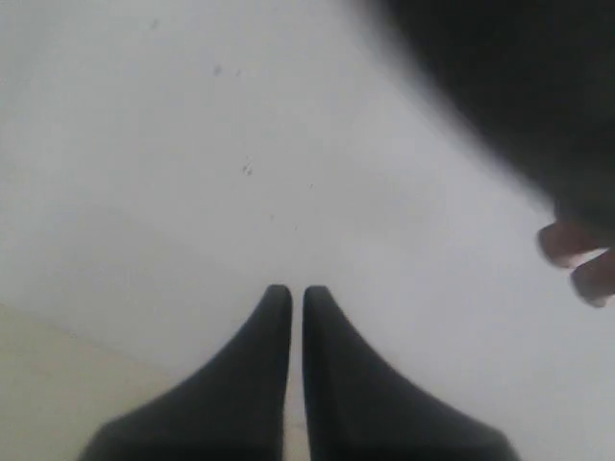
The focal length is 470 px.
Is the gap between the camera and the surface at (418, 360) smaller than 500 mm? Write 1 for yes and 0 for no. 0
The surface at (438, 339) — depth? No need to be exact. Around 614 mm.
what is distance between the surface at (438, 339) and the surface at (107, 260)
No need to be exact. Around 435 mm, point to point.
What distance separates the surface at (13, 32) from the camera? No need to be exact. About 543 mm from the camera.
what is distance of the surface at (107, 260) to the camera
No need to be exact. That's 600 mm.
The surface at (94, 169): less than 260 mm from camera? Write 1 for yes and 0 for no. 0
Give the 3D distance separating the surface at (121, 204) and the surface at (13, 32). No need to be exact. It's about 226 mm.
